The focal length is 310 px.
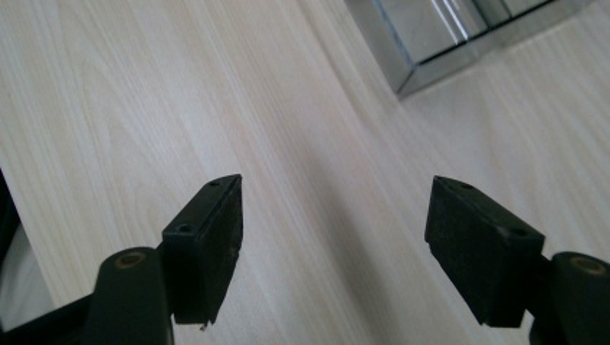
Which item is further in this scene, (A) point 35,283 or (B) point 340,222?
(A) point 35,283

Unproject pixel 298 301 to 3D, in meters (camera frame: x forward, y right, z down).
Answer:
(0.163, -0.003, 0.067)

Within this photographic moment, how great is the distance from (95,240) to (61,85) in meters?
0.092

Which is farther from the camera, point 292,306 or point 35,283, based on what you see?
point 35,283

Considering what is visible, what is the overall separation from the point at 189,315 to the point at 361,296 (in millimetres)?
111

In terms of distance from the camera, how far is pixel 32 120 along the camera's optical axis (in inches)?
7.00

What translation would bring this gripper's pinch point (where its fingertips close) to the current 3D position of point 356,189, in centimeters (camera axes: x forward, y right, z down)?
(5.3, 1.8, 0.2)

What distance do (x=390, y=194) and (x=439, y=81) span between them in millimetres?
67

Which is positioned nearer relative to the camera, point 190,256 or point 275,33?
point 190,256

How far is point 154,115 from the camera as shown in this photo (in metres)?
0.175

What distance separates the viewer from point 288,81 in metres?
0.173

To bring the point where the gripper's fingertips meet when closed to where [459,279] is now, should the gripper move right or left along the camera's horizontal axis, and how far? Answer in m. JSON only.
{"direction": "right", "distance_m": 0.033}

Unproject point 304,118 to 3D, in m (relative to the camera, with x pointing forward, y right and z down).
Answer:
(0.170, 0.000, -0.029)

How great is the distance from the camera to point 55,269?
6.73 inches

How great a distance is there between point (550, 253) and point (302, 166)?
13.5 cm

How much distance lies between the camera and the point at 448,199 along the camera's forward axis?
89 mm

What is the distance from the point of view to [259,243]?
16.6cm

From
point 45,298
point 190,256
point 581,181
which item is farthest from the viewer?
point 45,298

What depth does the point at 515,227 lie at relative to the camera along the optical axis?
0.067 meters

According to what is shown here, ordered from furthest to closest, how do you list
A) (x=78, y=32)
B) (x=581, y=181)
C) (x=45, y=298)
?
1. (x=45, y=298)
2. (x=78, y=32)
3. (x=581, y=181)

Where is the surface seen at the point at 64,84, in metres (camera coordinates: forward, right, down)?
(0.179, -0.139, -0.051)

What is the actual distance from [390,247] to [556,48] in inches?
5.51

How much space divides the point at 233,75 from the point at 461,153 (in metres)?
0.130

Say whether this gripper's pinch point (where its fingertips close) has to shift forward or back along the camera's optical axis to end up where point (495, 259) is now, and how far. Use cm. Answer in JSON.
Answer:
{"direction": "back", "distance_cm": 4.4}

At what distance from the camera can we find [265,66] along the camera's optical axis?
0.571ft

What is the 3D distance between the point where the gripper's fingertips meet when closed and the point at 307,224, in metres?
0.058

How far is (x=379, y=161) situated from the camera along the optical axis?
16.6 cm
